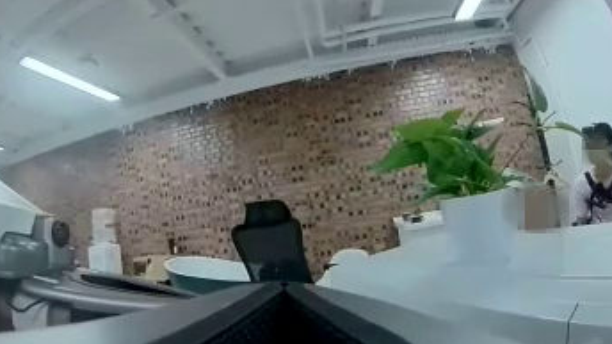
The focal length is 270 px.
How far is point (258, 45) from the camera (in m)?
2.986
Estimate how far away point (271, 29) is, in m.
2.732
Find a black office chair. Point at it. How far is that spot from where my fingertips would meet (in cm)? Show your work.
Where the fingertips would meet: pixel (272, 284), depth ≈ 10.7 cm
Black office chair: pixel (274, 236), depth ≈ 174.1 cm
Ahead = object depth - fingertip depth = 174.1 - 10.7 = 163.4 cm
Right of the fingertips ≈ -8.5 cm
Down from the fingertips ≈ 46.8 cm
Distance = √(ahead² + right² + down²) = √(163.4² + (-8.5)² + 46.8²) = 170.2 cm
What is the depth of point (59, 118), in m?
3.681
